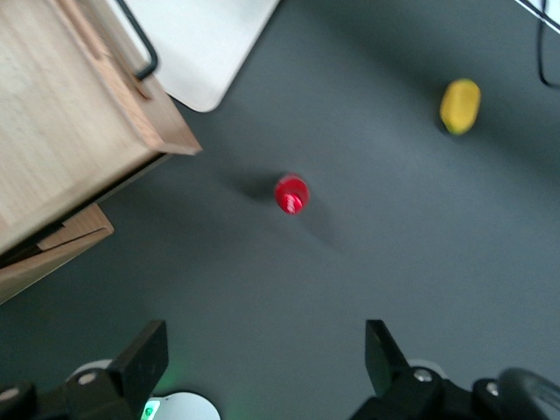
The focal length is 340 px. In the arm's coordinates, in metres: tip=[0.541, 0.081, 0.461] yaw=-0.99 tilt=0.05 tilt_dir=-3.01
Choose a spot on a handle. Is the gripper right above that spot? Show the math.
Handle: at (152, 56)
Spot straight below the gripper: (283, 210)
Gap right in the image ~ -0.126 m
Gap up in the image ~ 0.177 m
Image right, in the arm's axes = (cos(yaw), sin(yaw)) = (cos(-0.99), sin(-0.99)) = (0.549, -0.836)
Image up, in the arm's axes = (-sin(yaw), cos(yaw)) = (0.836, 0.549)
Move = gap right * image right + gap up * image up = -0.126 * (0.549, -0.836) + 0.177 * (0.836, 0.549) = (0.079, 0.203) m
New position = tip + move = (0.541, 0.081) + (0.079, 0.203) = (0.620, 0.284) m
Length of the move = sqrt(0.079**2 + 0.203**2) = 0.218 m
Lined up (within 0.02 m)? 0.218 >= 0.02, so no
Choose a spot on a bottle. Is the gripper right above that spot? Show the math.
Bottle: at (291, 194)
Spot straight below the gripper: (283, 210)
Gap right in the image ~ 0.011 m
Gap up in the image ~ 0.020 m
Image right, in the arm's axes = (cos(yaw), sin(yaw)) = (cos(-0.99), sin(-0.99)) = (0.549, -0.836)
Image up, in the arm's axes = (-sin(yaw), cos(yaw)) = (0.836, 0.549)
Move = gap right * image right + gap up * image up = 0.011 * (0.549, -0.836) + 0.020 * (0.836, 0.549) = (0.023, 0.002) m
New position = tip + move = (0.541, 0.081) + (0.023, 0.002) = (0.564, 0.083) m
Length of the move = sqrt(0.023**2 + 0.002**2) = 0.023 m
Lined up (within 0.02 m)? 0.023 >= 0.02, so no
